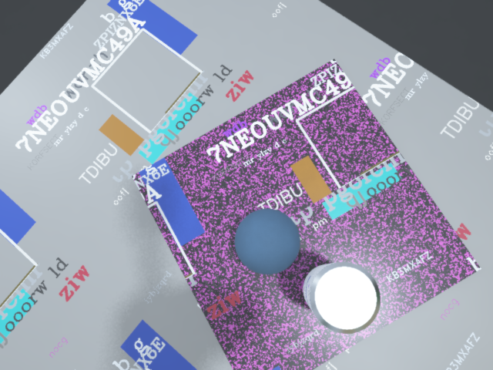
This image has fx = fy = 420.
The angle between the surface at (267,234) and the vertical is 82°.
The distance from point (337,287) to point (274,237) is 0.09 m.
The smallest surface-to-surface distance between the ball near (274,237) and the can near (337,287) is 0.02 m.
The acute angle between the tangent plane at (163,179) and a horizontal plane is 0°.
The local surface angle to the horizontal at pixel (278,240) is 21°.
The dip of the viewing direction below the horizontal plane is 77°.
